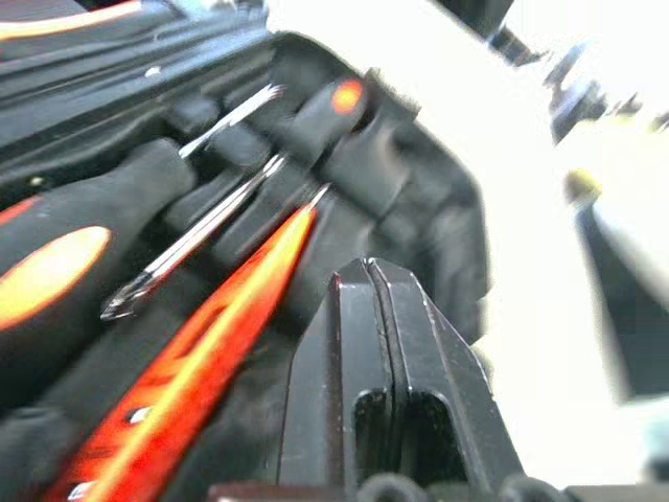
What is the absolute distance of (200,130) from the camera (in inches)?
5.34

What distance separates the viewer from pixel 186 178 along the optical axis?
120 mm

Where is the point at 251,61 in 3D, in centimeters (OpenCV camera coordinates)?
(-3.6, -8.4, 17.9)

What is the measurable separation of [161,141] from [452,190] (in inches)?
6.25

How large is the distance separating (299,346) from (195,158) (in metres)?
0.081

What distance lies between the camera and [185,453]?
84 millimetres

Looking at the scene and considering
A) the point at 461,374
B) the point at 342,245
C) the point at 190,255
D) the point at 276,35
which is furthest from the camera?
the point at 276,35

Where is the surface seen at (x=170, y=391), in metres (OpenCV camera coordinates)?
(-0.032, 0.027, 0.080)

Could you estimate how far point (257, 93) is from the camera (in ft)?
0.590

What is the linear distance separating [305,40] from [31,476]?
22.1 cm

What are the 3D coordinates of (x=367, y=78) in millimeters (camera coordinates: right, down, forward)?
(20, -103, 243)

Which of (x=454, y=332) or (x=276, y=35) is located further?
(x=276, y=35)

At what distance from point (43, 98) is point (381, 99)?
178 millimetres

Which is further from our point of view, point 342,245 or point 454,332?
point 342,245

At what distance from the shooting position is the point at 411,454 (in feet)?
0.202

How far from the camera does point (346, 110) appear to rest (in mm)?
203

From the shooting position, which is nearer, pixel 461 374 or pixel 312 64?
pixel 461 374

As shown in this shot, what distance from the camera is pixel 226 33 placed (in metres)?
0.173

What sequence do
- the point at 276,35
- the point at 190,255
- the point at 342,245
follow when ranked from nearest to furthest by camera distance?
1. the point at 190,255
2. the point at 342,245
3. the point at 276,35

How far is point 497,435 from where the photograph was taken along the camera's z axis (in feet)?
0.184

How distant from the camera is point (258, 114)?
170 millimetres

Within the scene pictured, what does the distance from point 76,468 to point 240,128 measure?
11.4 centimetres

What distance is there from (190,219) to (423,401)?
3.24 inches
